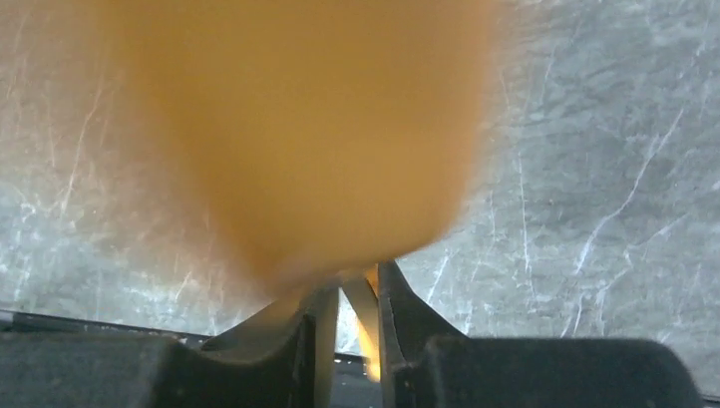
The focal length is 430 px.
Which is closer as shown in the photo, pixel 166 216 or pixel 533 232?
pixel 533 232

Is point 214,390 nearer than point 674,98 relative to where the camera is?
Yes

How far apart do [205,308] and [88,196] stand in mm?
190

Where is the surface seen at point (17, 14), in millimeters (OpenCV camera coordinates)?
(-399, -221, 516)

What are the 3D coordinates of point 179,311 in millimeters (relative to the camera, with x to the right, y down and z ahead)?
(-178, 106, 430)

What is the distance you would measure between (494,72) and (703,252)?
192mm

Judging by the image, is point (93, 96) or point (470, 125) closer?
point (470, 125)

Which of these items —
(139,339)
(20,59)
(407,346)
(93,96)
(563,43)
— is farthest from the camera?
(20,59)

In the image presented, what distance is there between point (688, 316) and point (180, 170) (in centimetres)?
44.0

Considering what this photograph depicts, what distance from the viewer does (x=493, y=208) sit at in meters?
0.33

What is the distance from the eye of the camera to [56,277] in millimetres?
490

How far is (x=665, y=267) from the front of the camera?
0.29 m

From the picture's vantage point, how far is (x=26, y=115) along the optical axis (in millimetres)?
510

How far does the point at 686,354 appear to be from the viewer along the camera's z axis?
282 millimetres

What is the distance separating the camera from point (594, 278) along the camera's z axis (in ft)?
0.99

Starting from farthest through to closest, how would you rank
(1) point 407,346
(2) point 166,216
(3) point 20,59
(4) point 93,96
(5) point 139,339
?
(3) point 20,59 → (4) point 93,96 → (2) point 166,216 → (1) point 407,346 → (5) point 139,339

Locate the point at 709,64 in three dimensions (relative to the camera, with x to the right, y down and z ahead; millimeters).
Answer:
(235, -94, 280)

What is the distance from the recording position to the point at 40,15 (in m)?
0.50

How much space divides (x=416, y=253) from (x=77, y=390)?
0.32 meters

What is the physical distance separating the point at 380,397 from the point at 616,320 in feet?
0.63

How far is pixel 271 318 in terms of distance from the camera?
3.55 inches

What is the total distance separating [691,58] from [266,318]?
1.100 ft

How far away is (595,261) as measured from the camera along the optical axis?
0.30m
